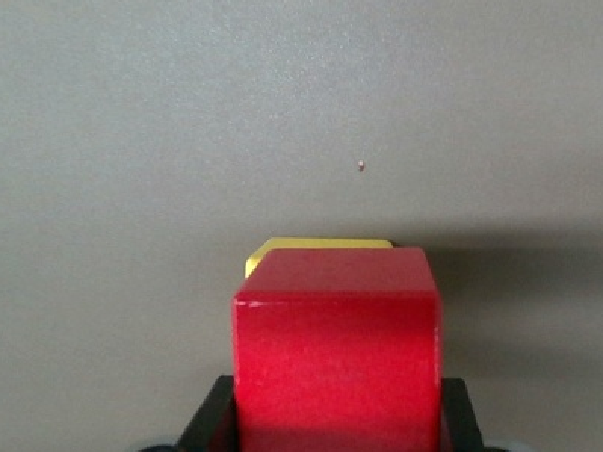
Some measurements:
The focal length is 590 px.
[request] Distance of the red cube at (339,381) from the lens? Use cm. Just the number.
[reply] 14.0
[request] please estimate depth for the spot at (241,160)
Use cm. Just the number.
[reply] 23.4
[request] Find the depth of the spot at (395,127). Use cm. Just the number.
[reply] 22.5
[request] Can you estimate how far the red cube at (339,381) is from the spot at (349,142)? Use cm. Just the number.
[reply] 11.2
